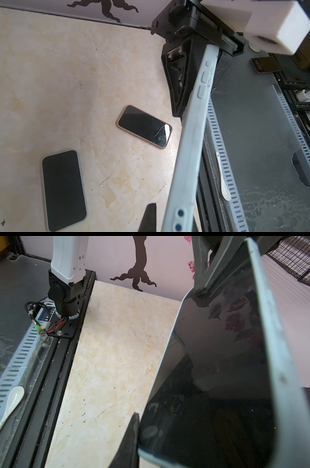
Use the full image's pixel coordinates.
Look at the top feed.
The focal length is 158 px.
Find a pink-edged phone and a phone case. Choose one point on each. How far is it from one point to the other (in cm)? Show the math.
Pink-edged phone: pixel (144, 127), depth ≈ 45.1 cm
Phone case: pixel (189, 160), depth ≈ 7.0 cm
Offset in the image plane ≈ 6.4 cm
Depth offset = 45.1 − 7.0 = 38.1 cm
Distance = √(offset in the image plane² + depth offset²) = √(6.4² + 38.1²) = 38.6 cm
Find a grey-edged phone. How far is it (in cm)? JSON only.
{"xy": [64, 190], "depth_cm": 34.5}
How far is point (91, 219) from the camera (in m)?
0.34
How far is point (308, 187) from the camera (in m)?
0.52
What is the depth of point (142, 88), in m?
0.51
